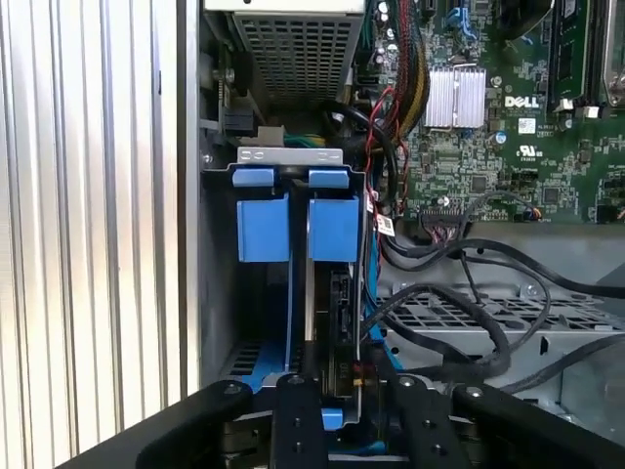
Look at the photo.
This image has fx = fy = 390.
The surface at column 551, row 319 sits 25.3 centimetres from the camera.
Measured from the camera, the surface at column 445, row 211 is 30.1 centimetres away.
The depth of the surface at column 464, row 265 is 30.2 centimetres.
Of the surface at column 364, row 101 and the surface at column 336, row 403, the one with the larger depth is the surface at column 364, row 101.
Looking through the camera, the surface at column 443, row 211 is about 30.1 centimetres away.
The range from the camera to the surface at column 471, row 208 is 29.5 centimetres.
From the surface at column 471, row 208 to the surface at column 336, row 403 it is 19.5 centimetres.
